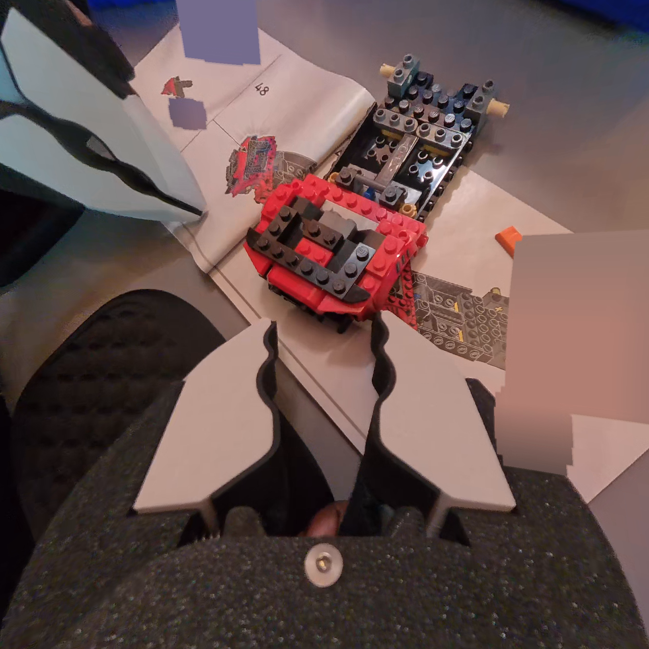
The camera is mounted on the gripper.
The scene depth at the surface at x=297, y=458 is 13.0cm.
From the viewpoint of this photo, the surface at x=318, y=336 is 15.3cm away.
The camera's distance to the surface at x=84, y=243 is greater than its distance to the surface at x=180, y=375 by 7.1cm.
The estimated depth of the surface at x=424, y=143 from the camera is 15.6cm.
Of the surface at x=202, y=533 and the surface at x=72, y=24, the shallower in depth is the surface at x=202, y=533.
